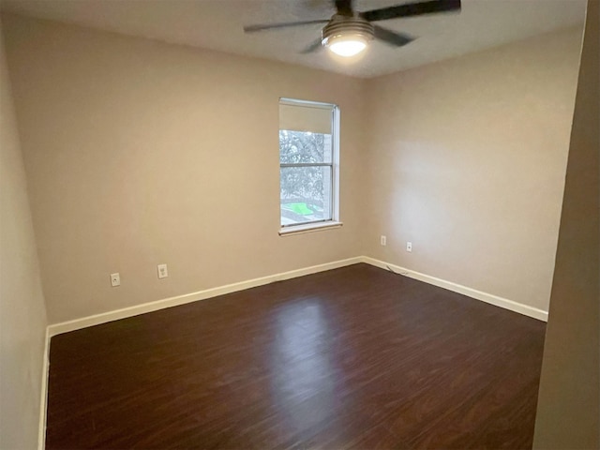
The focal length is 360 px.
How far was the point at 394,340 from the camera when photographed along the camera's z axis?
2730 mm

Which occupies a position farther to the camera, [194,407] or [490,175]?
[490,175]

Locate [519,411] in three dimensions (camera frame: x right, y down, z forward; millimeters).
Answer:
(1205, 1020, 1974)

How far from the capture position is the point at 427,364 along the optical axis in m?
2.42

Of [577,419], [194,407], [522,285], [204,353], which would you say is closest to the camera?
[577,419]

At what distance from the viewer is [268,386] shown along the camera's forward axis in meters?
2.19

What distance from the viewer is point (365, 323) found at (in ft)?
9.87

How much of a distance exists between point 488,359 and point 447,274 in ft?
4.70

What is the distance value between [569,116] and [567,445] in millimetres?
2778

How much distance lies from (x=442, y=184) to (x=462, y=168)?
277mm

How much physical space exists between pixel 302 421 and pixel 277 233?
2.27 meters

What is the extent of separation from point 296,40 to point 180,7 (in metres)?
0.99

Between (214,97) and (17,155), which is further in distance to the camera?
(214,97)

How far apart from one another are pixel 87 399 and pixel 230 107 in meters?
2.58

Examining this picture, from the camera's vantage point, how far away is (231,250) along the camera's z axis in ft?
12.0

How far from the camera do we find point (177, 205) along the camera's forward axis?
328 centimetres

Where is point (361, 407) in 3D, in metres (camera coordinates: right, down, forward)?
(0.34, 1.02, 2.01)

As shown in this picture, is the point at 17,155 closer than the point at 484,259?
Yes

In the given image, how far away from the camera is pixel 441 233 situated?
384 cm

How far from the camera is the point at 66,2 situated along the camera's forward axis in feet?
7.40

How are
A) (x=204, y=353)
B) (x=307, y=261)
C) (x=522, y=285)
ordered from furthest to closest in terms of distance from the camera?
1. (x=307, y=261)
2. (x=522, y=285)
3. (x=204, y=353)

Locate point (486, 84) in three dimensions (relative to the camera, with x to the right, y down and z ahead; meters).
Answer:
(1.68, -1.26, 3.25)

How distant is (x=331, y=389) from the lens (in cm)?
216
